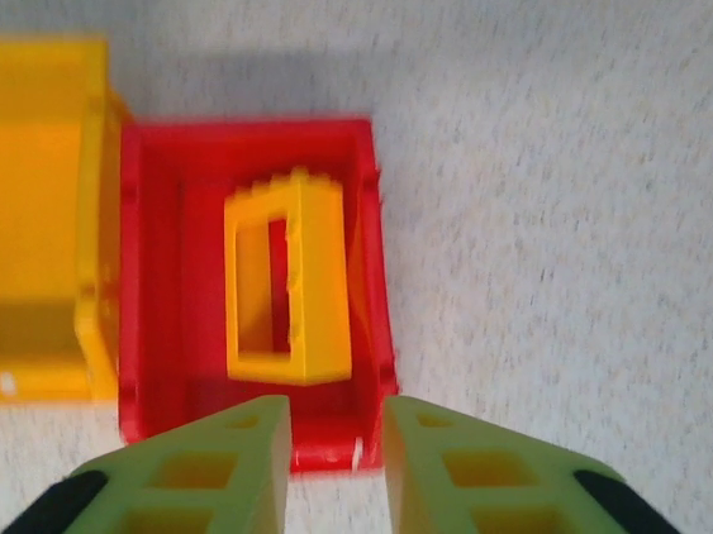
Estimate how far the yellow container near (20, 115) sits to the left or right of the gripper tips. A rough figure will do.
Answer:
left: 18 centimetres
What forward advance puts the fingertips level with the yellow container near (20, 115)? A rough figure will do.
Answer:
22 centimetres
